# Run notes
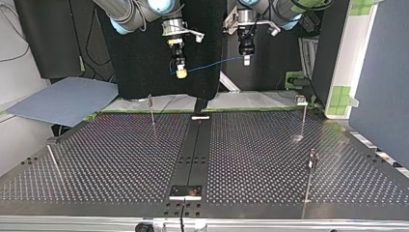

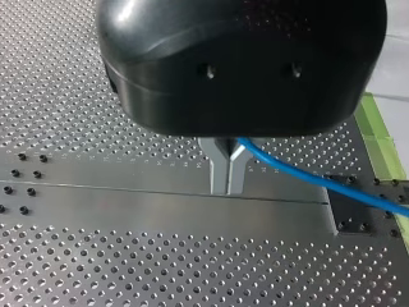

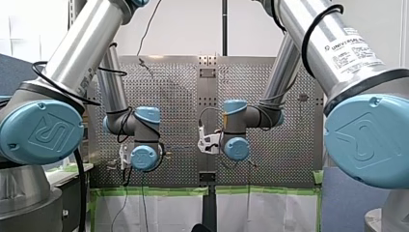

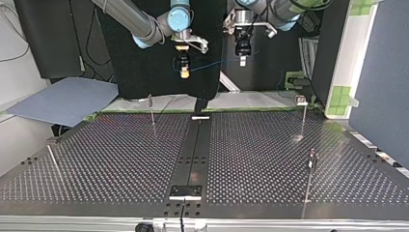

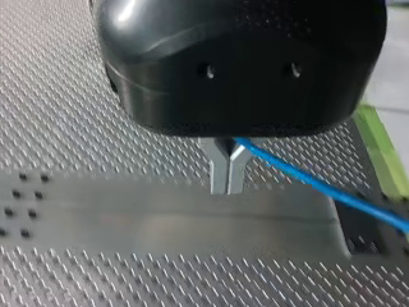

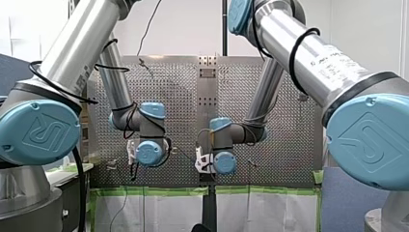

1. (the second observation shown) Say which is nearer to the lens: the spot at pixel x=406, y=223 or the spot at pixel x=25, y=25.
The spot at pixel x=406, y=223.
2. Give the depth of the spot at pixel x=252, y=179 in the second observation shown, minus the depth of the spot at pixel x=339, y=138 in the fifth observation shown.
-92 mm.
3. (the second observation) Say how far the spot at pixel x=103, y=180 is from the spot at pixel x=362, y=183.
385 mm.
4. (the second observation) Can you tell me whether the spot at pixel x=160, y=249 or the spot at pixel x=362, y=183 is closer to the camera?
The spot at pixel x=160, y=249.
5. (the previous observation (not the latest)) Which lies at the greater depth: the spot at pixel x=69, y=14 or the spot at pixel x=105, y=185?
The spot at pixel x=69, y=14.
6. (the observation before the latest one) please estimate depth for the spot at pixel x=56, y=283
447 mm.
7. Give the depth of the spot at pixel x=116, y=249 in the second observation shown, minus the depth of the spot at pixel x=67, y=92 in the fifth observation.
-208 mm.
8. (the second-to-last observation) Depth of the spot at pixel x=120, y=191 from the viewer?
548 mm.
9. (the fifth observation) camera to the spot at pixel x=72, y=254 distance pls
475 mm.
